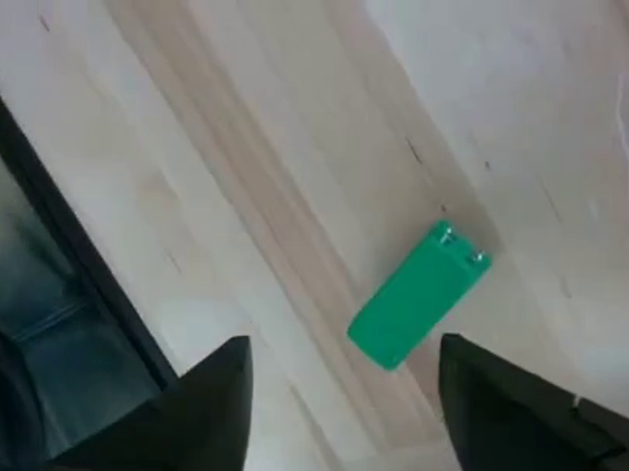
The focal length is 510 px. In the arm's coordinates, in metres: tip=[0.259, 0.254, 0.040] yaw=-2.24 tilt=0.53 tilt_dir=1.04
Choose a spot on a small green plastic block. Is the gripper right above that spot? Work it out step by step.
Small green plastic block: pixel (443, 266)
Where the gripper would land: (400, 313)
Offset right in the picture ≈ 0.008 m
Offset up in the picture ≈ 0.011 m
Picture right, in the arm's axes = (cos(yaw), sin(yaw)) = (cos(-2.24), sin(-2.24)) = (-0.620, -0.784)
Picture up, in the arm's axes = (-sin(yaw), cos(yaw)) = (0.784, -0.620)
Move = offset right × picture right + offset up × picture up = 0.008 × (-0.620, -0.784) + 0.011 × (0.784, -0.620) = (0.004, -0.013) m
New position = tip + move = (0.259, 0.254) + (0.004, -0.013) = (0.263, 0.241) m
Distance to move = √(0.004² + (-0.013)²) = 0.014 m
Lined up (within 0.02 m)? 0.014 < 0.02, so yes
